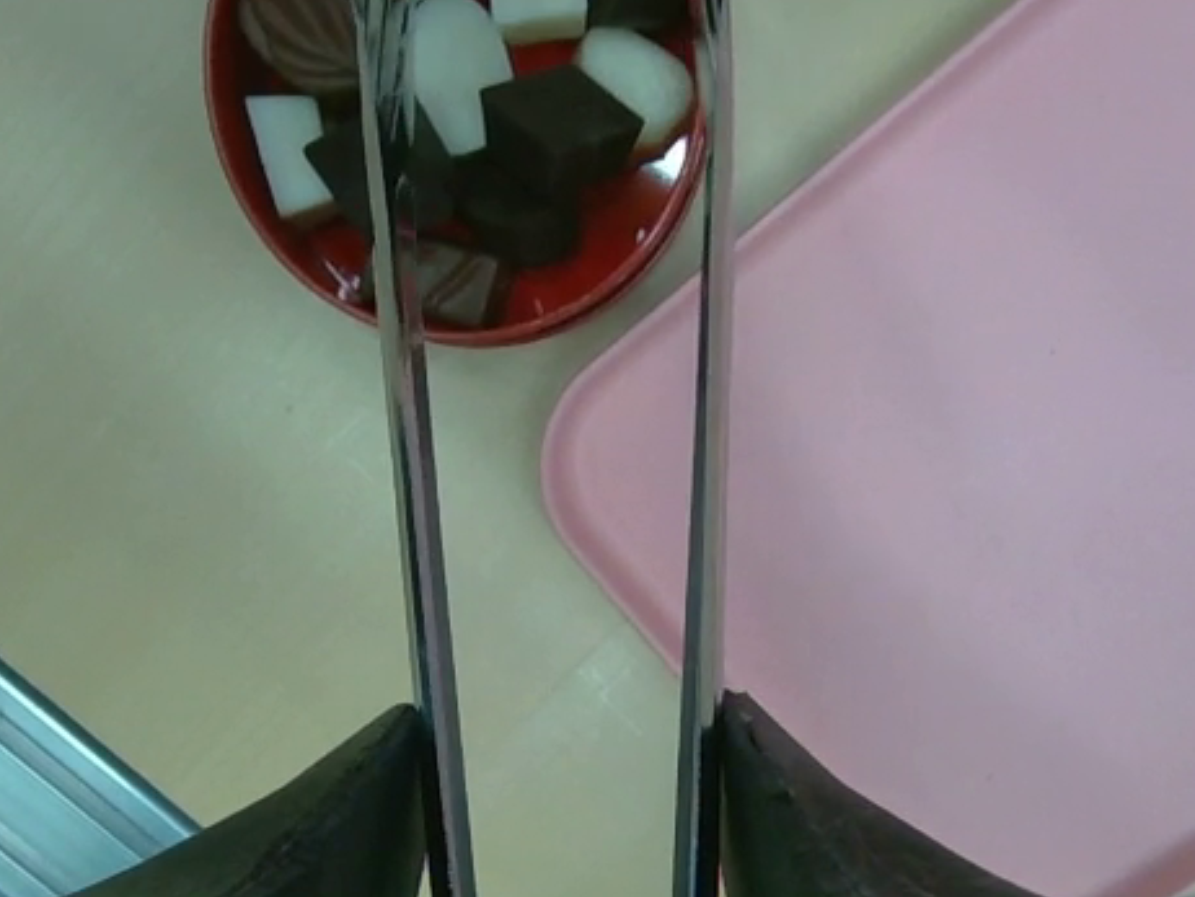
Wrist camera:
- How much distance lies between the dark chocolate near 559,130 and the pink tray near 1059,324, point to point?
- Approx. 134 millimeters.
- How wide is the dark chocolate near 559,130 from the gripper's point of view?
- Approx. 32 millimeters.
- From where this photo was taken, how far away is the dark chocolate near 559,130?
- Approx. 225 millimeters.
